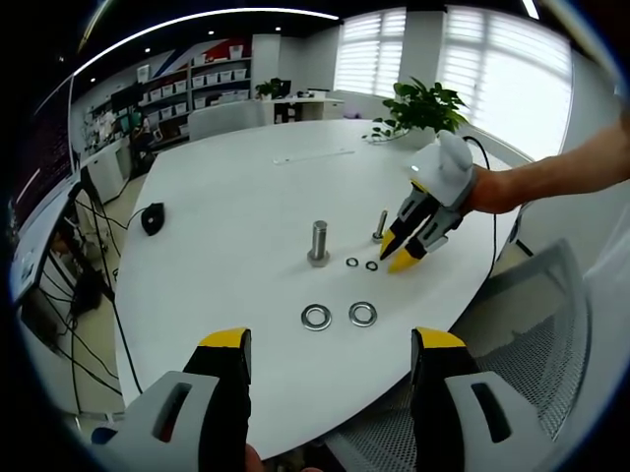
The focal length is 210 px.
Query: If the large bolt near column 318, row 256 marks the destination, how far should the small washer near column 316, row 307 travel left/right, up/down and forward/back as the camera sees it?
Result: 0.1 inches right, 2.4 inches up and 1.7 inches forward.
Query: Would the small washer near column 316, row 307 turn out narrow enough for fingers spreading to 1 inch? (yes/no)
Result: No.
